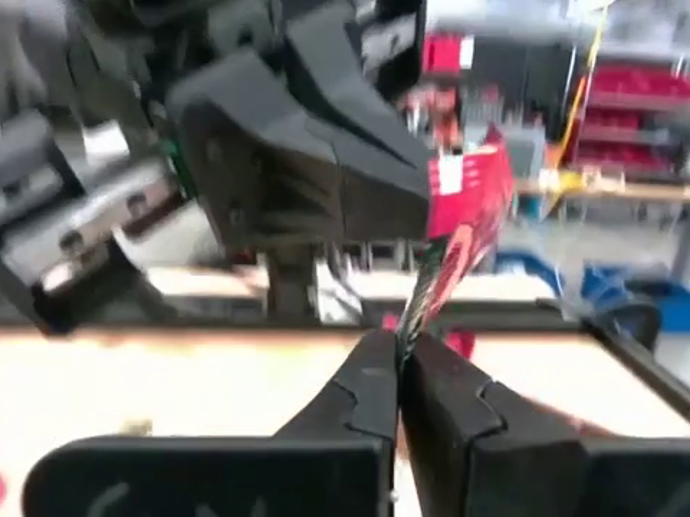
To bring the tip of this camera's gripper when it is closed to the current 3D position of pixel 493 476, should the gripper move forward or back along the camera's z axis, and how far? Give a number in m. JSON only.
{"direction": "back", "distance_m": 0.056}

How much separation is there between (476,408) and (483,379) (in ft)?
0.035

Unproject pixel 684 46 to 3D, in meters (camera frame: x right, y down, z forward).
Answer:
(2.845, -1.777, 3.799)

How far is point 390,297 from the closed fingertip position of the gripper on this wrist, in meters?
0.464

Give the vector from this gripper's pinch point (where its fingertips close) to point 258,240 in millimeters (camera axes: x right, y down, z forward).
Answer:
(-41, -25, 45)

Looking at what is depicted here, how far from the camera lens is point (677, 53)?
3803mm

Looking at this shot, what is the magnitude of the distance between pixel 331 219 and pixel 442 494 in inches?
3.20

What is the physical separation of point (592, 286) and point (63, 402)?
2.677 m

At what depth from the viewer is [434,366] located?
81 mm

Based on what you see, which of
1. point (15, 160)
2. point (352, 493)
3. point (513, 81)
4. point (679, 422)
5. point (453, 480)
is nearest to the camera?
point (352, 493)

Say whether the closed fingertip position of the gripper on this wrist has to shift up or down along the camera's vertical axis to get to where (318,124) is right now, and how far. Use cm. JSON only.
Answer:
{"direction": "up", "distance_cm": 5.6}

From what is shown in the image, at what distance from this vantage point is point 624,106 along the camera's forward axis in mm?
3586

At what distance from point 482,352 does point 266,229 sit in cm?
40.8

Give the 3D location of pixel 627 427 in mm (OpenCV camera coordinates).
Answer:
(244, 146, 393)

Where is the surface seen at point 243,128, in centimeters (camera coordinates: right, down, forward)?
(-2.7, -3.5, 12.4)

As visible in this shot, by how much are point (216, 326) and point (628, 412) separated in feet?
1.372

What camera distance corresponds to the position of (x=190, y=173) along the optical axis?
0.137 m

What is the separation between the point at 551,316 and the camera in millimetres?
555

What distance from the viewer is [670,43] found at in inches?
149.35

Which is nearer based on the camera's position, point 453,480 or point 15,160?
point 453,480

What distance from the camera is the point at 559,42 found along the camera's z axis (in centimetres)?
360.9

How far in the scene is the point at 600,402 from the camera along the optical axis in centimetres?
42.5

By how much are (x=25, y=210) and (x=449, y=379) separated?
0.118 metres

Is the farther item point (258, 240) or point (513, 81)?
point (513, 81)

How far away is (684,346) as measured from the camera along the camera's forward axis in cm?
223.3

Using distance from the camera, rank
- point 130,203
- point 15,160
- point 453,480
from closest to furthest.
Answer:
1. point 453,480
2. point 15,160
3. point 130,203

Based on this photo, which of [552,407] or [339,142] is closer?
[339,142]
